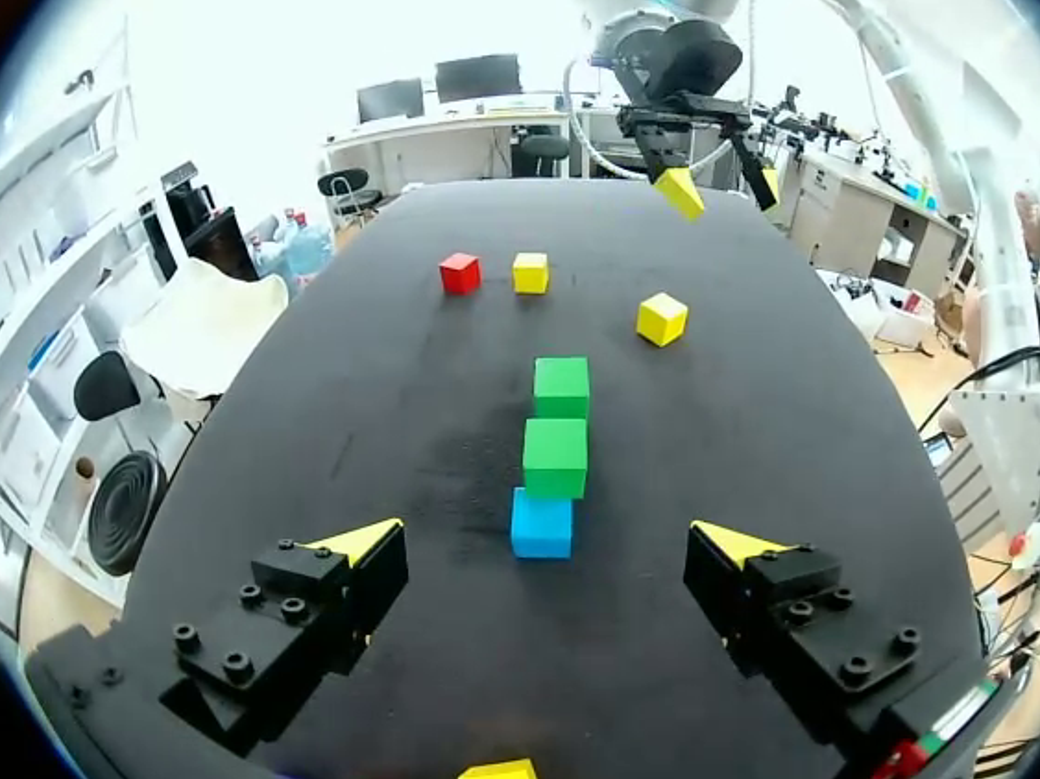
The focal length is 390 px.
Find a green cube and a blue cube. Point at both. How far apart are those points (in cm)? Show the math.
Green cube: at (556, 442), depth ≈ 19.1 cm
Blue cube: at (540, 523), depth ≈ 18.8 cm
Offset across the image ≈ 4.3 cm
Depth offset = 19.1 - 18.8 = 0.3 cm
Total distance = sqrt(offset across the image^2 + depth offset^2) = sqrt(4.3^2 + 0.3^2) = 4.3 cm
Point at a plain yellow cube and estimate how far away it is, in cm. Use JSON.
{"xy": [532, 275], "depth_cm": 37.4}
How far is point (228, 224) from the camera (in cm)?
116.1
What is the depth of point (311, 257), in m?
1.672
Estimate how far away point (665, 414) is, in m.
0.274
